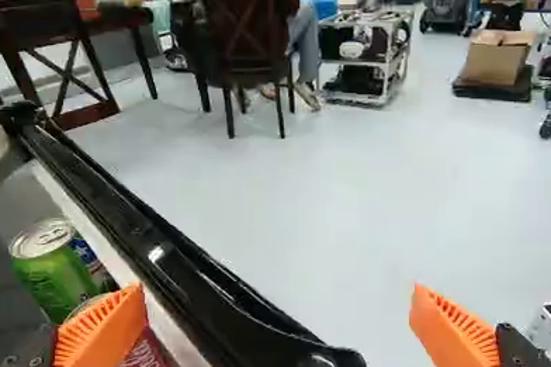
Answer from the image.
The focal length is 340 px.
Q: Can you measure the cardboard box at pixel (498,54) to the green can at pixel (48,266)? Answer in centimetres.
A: Around 301.8 centimetres
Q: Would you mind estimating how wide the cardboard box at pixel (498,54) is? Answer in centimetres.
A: Around 38.6 centimetres
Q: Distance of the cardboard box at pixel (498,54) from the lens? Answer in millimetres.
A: Around 2412 millimetres
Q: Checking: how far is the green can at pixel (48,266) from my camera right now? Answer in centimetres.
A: Around 27.4 centimetres
